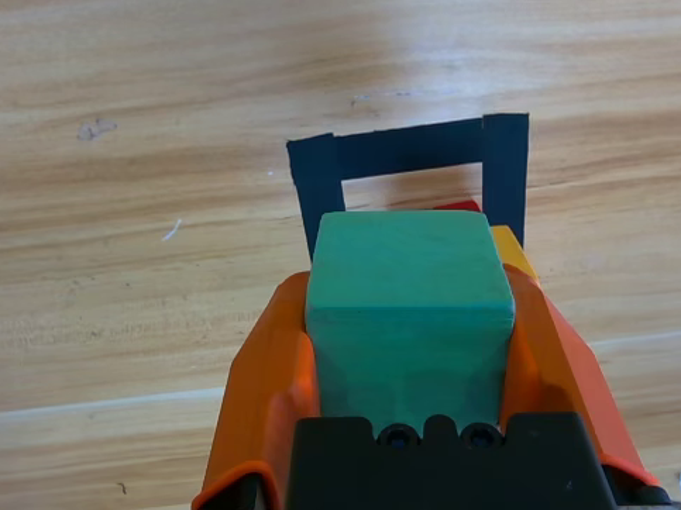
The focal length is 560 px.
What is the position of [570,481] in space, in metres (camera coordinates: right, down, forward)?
(0.029, 0.028, 0.067)

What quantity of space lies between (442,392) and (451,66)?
150mm

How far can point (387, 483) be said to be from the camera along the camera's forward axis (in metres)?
0.068

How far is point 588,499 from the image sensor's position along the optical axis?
6.5 cm

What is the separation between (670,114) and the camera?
0.230 meters

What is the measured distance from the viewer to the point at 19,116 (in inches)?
9.04

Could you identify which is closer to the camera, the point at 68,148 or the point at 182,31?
the point at 182,31

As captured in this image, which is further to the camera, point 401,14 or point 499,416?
point 401,14

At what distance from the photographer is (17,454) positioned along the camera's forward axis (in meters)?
0.325

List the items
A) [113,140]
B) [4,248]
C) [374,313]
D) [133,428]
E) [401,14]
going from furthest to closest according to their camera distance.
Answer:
1. [133,428]
2. [4,248]
3. [113,140]
4. [401,14]
5. [374,313]

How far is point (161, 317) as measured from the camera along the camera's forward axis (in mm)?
279

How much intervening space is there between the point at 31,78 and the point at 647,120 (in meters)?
0.254

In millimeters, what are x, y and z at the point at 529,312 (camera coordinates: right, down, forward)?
(38, 11, 109)

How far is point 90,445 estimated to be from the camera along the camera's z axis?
1.060 ft

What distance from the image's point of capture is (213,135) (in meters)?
0.234

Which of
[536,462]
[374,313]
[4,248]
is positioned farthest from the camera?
[4,248]

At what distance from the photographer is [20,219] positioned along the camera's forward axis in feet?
0.827

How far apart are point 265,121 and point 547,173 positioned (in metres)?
0.125

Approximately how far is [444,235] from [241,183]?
0.145 m

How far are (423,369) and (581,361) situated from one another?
3.0 cm

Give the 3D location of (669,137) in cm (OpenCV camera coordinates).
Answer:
(14.4, -5.2, 23.5)

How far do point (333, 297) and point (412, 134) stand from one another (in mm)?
145

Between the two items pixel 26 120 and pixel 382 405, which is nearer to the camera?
pixel 382 405
